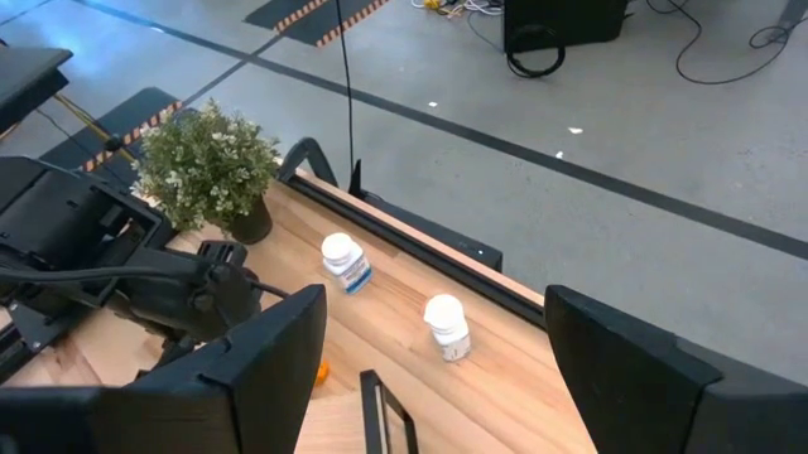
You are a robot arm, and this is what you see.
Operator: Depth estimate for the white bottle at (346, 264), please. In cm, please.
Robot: The white bottle at (346, 264) sits about 51.9cm away.
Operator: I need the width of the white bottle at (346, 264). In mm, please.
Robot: That'd be about 49mm.
